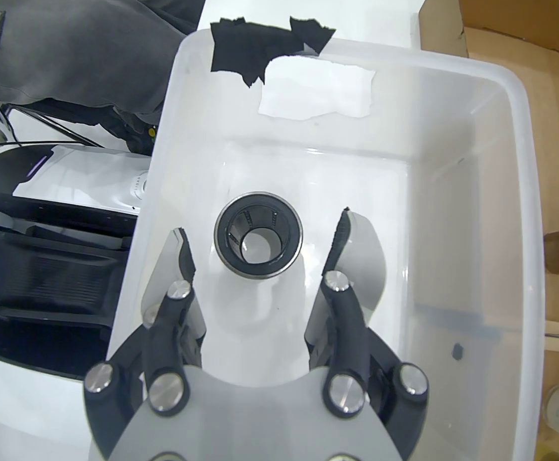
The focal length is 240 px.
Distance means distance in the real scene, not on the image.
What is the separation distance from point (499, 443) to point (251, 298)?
0.167 m

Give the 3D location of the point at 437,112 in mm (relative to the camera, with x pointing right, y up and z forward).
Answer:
(108, 82, 162)

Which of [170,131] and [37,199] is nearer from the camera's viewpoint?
[170,131]

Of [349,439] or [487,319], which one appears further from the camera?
[487,319]

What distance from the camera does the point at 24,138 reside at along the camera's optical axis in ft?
1.632

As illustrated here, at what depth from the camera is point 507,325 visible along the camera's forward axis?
11.6 centimetres

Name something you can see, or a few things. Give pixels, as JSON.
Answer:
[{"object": "clear tray", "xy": [527, 184]}]

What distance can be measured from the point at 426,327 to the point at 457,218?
0.082 metres

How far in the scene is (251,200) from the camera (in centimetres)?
14.1

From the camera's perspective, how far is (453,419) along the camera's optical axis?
0.446 ft

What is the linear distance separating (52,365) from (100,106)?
476 millimetres

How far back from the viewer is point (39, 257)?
0.448m

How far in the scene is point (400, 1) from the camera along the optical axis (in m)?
0.258

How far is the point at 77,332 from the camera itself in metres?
0.510

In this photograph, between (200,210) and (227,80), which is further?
(200,210)

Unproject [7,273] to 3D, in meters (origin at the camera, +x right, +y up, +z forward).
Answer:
(-0.536, -0.086, 0.413)

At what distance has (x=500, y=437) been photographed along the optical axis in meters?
0.106

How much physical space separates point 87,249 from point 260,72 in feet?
1.828
